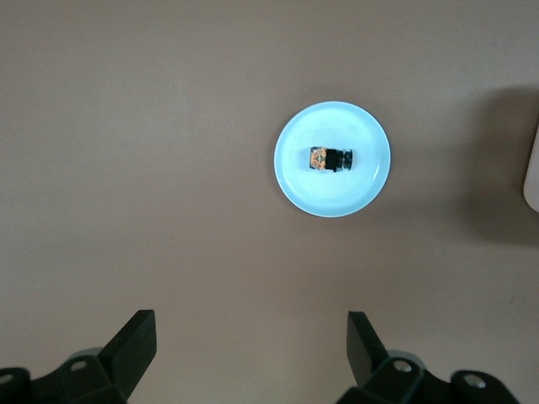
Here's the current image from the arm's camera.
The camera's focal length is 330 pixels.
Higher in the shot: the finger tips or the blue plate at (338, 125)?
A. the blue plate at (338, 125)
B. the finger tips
A
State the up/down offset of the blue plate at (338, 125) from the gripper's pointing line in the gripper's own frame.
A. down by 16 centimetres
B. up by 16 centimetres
B
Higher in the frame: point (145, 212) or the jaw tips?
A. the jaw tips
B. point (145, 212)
B
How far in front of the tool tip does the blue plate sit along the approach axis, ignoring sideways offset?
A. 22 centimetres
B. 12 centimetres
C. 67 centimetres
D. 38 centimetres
D
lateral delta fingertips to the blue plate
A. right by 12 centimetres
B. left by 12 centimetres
A
